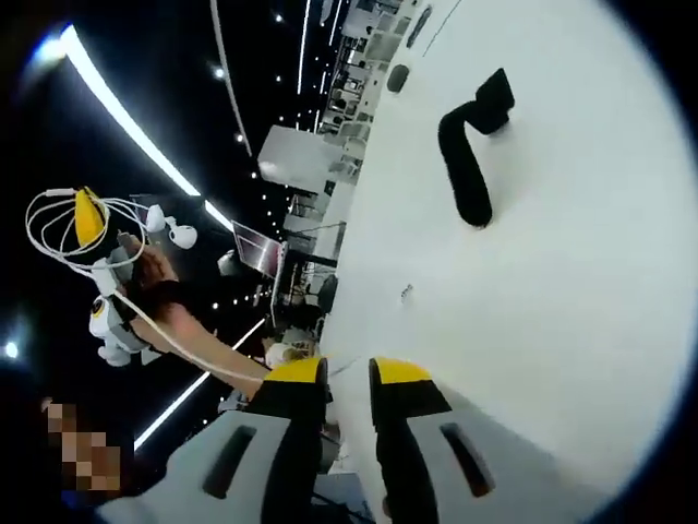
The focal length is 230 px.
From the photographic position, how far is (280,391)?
77 millimetres

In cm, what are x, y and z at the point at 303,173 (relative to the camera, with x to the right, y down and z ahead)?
(-89.2, -178.1, 443.1)

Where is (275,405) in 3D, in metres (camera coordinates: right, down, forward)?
(-0.025, 0.052, 0.067)

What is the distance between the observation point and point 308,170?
4344mm

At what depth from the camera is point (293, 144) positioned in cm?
429.2

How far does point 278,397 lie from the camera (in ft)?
0.24

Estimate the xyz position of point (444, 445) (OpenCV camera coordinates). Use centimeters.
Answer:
(2.7, 5.1, 4.4)

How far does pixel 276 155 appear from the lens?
4.27 m

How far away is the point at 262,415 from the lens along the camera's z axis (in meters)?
0.06

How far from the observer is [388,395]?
76 mm

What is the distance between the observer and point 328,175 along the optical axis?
4.38 m

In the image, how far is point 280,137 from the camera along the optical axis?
4.28 m
